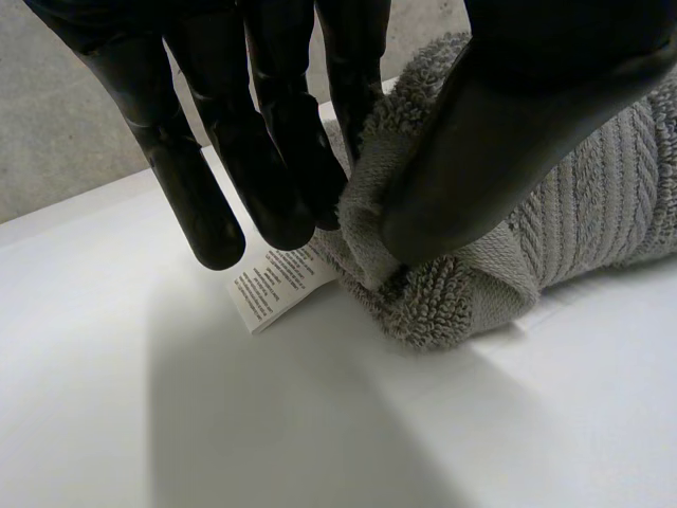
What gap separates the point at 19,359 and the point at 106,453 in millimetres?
98

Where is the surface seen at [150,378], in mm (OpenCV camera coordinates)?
(-71, 45, 155)

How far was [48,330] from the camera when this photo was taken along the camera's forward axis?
208 millimetres

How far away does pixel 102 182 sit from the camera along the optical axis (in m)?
0.540

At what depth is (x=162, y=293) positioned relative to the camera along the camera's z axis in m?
0.211

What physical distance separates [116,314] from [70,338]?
0.073 feet

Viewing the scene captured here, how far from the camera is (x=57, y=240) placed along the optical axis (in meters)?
0.347

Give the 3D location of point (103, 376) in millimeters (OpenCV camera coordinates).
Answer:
(-94, 47, 164)

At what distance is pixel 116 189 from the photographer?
1.578ft

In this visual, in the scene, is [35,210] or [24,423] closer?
[24,423]

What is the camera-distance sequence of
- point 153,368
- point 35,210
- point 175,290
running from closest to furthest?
point 153,368, point 175,290, point 35,210

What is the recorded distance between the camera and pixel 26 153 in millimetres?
498

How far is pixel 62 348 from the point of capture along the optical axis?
0.621 ft

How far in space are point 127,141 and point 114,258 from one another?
0.331 meters

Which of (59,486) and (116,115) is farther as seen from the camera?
(116,115)

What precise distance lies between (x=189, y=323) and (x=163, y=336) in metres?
0.012

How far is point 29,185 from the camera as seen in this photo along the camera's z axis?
20.07 inches

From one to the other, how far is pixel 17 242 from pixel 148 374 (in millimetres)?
320

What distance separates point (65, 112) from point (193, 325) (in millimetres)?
467

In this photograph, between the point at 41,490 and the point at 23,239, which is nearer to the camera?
the point at 41,490

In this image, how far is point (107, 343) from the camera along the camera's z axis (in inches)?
7.24

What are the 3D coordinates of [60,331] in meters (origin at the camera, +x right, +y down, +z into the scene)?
(-0.138, 0.037, 0.204)

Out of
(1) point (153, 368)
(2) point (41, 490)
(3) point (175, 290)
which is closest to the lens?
(2) point (41, 490)
